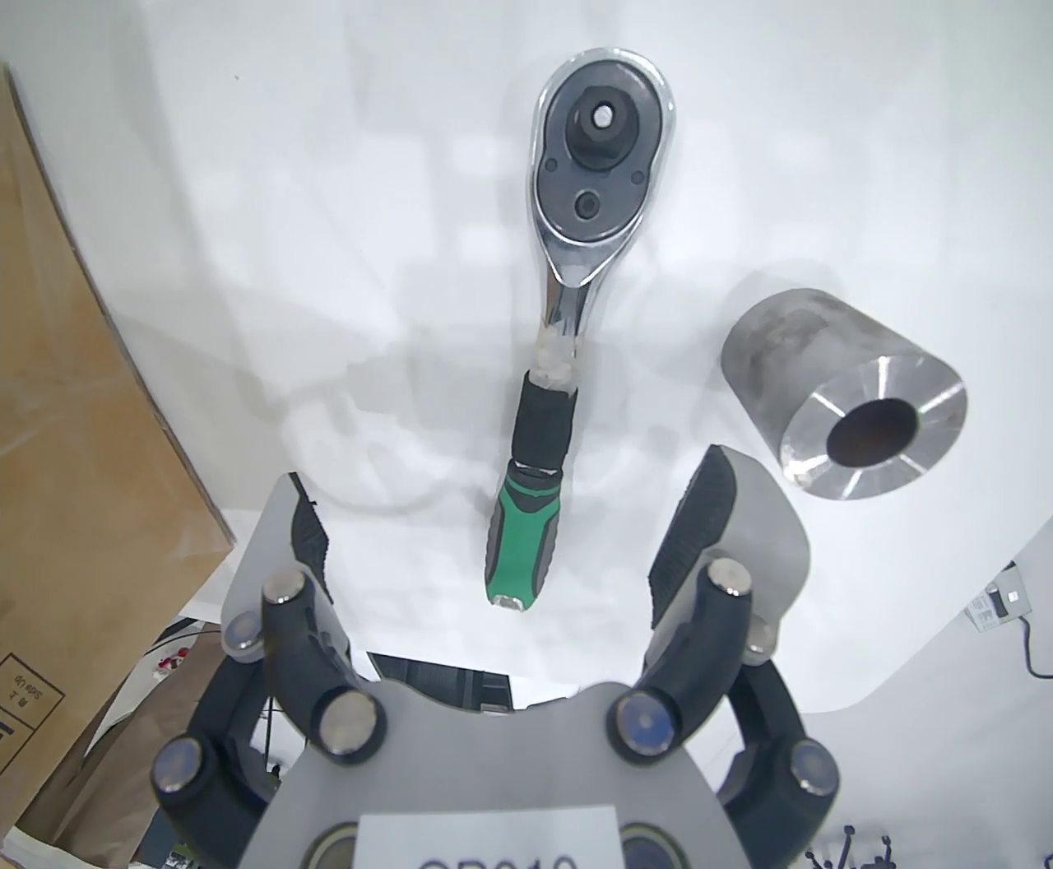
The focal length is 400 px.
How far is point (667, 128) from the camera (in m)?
0.085
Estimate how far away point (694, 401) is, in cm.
13.8
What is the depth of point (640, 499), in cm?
16.6
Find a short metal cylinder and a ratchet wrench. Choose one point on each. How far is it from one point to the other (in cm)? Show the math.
Short metal cylinder: at (846, 397), depth: about 8.1 cm
Ratchet wrench: at (568, 271), depth: about 10.4 cm
Gap across the image: about 6.6 cm
Depth gap = 10.4 - 8.1 = 2.3 cm
Total distance = sqrt(gap across the image^2 + depth gap^2) = sqrt(6.6^2 + 2.3^2) = 7.0 cm
